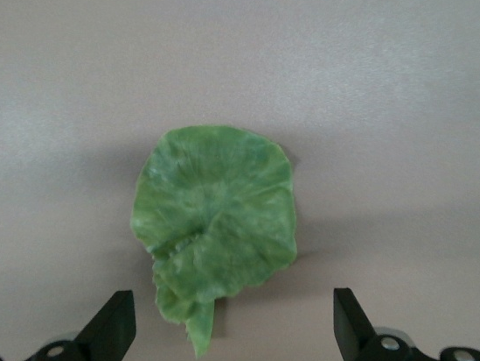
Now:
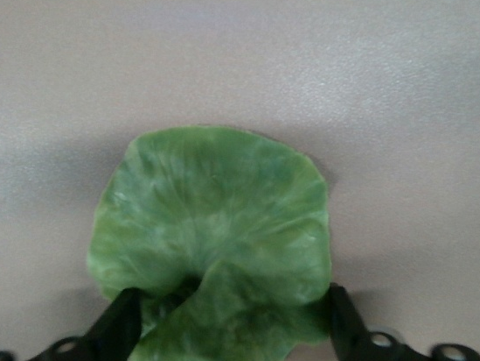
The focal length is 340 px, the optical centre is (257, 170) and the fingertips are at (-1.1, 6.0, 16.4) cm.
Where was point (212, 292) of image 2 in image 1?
[215, 233]
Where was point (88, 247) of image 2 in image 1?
[131, 203]
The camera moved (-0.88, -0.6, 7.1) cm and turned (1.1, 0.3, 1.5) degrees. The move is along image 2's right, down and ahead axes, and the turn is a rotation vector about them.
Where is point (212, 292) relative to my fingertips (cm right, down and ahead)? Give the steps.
Match in image 1: (215, 233)
Lens distortion: small
Corrected for the turn = (215, 233) rotated by (-1.1, -0.3, -1.5) degrees = (215, 241)
Shift in y = 241 - 292 = -51 px
Pixels from centre = 241 - 170 = 71 px
Depth = (focal length * move down - pixels from centre * move ahead) / shift = (340 * (-0.6) - 71 * 7.1) / (-51) = (-204 - 504.1) / (-51) = -708.1 / (-51) = 13.9 cm
Right of the camera = (x - centre x) * depth / focal length = (212 - 257) * 13.9 / 340 = -1.8 cm
Down from the camera = (y - centre y) * depth / focal length = (292 - 170) * 13.9 / 340 = 5.0 cm
Offset = (right, down, depth) - fingertips = (-1.8, 5.0, 13.9) - (-1.1, 6.0, 16.4) = (-0.7, -1.0, -2.5) cm
If I closed now, would that point be between the fingertips? maybe
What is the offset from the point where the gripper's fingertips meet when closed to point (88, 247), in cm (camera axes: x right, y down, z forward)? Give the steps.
Match in image 1: (131, 203)
Lens distortion: small
Corrected for the turn = (131, 203) rotated by (-1.1, -0.3, -1.5) degrees = (130, 213)
Shift in x = 130 - 88 = 42 px
Pixels from centre = 130 - 257 = -127 px
Depth = (focal length * move right - pixels from centre * move ahead) / shift = (340 * (-0.88) - (-127) * 7.1) / 42 = (-299.2 - (-901.7)) / 42 = 602.5 / 42 = 14.3 cm
Right of the camera = (x - centre x) * depth / focal length = (88 - 257) * 14.3 / 340 = -7.1 cm
Down from the camera = (y - centre y) * depth / focal length = (247 - 170) * 14.3 / 340 = 3.2 cm
Offset = (right, down, depth) - fingertips = (-7.1, 3.2, 14.3) - (-1.1, 6.0, 16.4) = (-6.0, -2.8, -2.1) cm
If I closed now, would that point be between the fingertips? no
